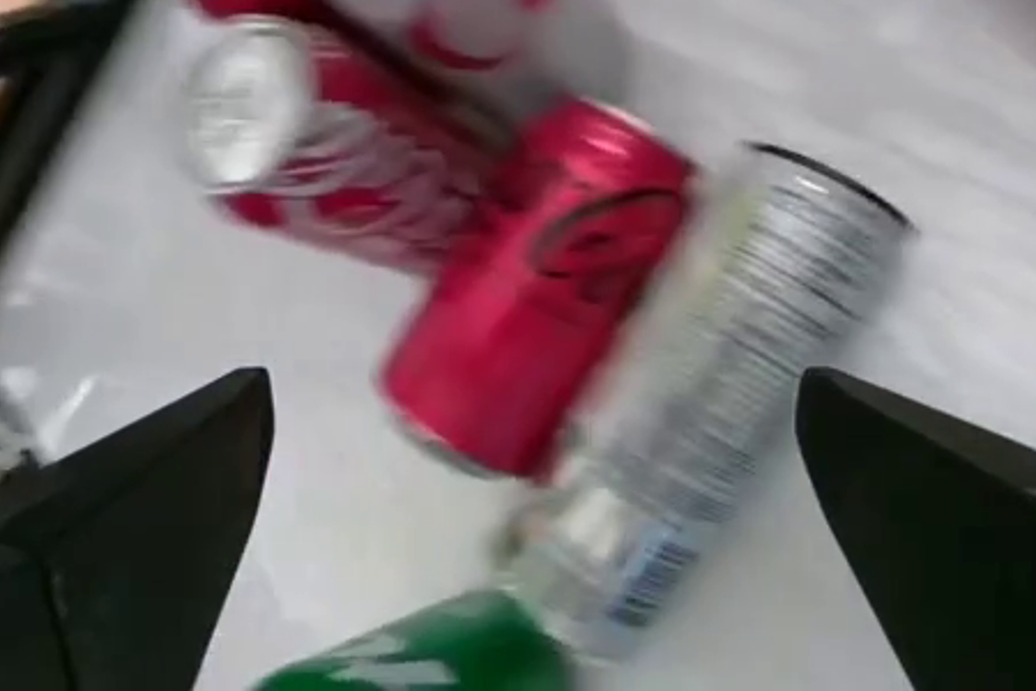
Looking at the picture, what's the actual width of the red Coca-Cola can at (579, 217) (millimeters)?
56 millimeters.

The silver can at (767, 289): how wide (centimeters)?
4.6 centimeters.

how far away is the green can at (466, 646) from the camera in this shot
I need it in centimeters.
22.1 centimeters.

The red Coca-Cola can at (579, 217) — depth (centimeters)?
22.2 centimeters.

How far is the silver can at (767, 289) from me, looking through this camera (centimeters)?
20.0 centimeters.

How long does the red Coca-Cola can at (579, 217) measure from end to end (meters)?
0.117 meters.

